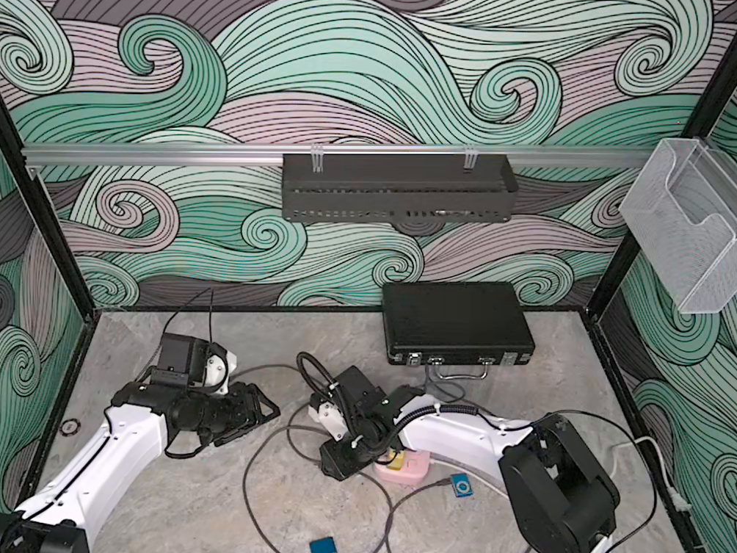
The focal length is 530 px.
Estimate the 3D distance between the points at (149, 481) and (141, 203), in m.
0.546
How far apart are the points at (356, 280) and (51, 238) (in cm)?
65.2
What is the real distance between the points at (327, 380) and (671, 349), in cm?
71.2
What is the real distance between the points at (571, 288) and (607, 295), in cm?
7.8
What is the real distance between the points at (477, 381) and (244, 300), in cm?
55.4
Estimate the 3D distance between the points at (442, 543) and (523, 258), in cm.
63.9
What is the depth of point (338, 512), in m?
0.923
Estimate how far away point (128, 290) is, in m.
1.250
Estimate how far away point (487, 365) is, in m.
1.106
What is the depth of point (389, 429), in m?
0.697
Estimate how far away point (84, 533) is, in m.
0.438
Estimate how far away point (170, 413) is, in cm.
61.4
